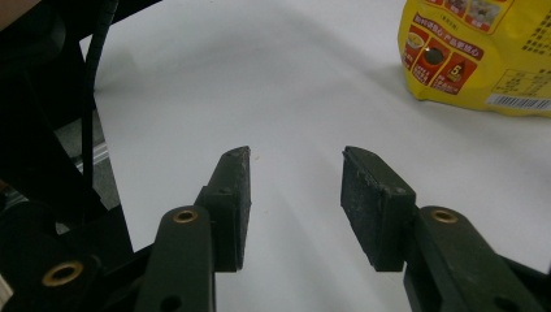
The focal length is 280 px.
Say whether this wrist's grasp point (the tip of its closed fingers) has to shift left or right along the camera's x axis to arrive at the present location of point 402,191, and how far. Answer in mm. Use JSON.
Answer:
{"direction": "right", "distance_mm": 24}

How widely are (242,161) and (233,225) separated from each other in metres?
0.026

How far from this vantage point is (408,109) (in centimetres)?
19.9

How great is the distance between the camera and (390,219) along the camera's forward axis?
74 mm

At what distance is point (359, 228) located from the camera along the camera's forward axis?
9.0cm

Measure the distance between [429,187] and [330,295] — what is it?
0.084 metres

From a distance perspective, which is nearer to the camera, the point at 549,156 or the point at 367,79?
the point at 549,156

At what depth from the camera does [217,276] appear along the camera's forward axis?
0.535 feet

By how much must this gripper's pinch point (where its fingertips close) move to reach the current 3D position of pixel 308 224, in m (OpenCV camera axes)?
(0.012, 0.032, 0.057)

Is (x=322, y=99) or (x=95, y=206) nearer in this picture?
(x=322, y=99)

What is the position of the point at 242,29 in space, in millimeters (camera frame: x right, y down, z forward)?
(-34, -135, 299)

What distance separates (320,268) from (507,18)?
0.508ft

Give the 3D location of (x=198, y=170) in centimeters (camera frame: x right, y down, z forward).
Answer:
(-5.6, 1.1, 20.9)

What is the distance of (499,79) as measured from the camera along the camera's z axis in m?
0.153

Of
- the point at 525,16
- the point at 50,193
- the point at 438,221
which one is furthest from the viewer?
the point at 50,193

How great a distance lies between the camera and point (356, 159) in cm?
9.4

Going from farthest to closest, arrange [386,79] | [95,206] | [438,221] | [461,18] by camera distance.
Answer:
[95,206] → [386,79] → [461,18] → [438,221]

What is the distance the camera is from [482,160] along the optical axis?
0.168m

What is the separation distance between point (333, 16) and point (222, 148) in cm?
17.9

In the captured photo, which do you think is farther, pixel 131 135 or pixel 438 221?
pixel 131 135

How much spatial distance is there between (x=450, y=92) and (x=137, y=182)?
9.05 inches

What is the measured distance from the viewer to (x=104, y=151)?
46.48 inches

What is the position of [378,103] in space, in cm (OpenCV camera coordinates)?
(7.7, -3.9, 20.8)

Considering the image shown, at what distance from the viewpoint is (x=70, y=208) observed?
354 mm

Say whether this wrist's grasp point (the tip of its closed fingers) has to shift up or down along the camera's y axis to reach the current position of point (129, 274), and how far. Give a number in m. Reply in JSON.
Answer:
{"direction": "down", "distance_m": 0.019}

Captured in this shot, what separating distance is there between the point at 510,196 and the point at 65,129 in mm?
1352

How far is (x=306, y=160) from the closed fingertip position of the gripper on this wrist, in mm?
83
